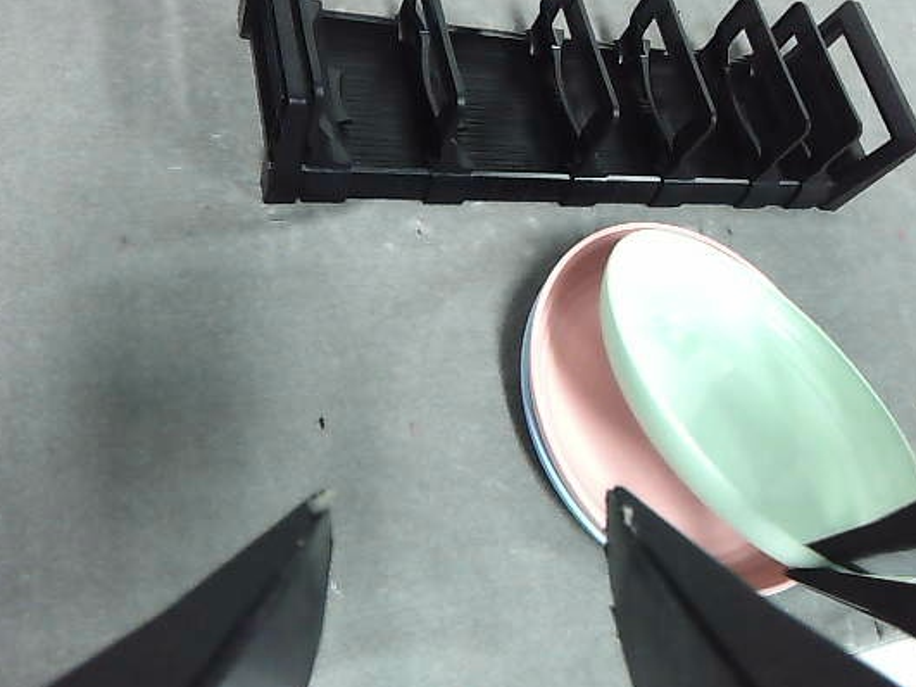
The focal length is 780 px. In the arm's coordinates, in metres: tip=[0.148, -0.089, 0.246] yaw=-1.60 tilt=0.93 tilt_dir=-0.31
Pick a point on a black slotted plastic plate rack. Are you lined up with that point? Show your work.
Black slotted plastic plate rack: pixel (570, 92)
Spot straight below the gripper: (272, 674)
Gap right in the picture ≈ 0.129 m
Gap up in the picture ≈ 0.313 m
Picture right, in the arm's axes = (cos(yaw), sin(yaw)) = (cos(-1.60), sin(-1.60)) = (-0.029, -1.000)
Picture up, in the arm's axes = (-sin(yaw), cos(yaw)) = (1.000, -0.029)
Move = gap right × picture right + gap up × picture up = 0.129 × (-0.029, -1.000) + 0.313 × (1.000, -0.029) = (0.309, -0.138) m
Goal = tip + move = (0.148, -0.089) + (0.309, -0.138) = (0.457, -0.227) m
Distance to move = √(0.309² + (-0.138)²) = 0.338 m
Lined up (within 0.02 m)? 0.338 ≥ 0.02, so no
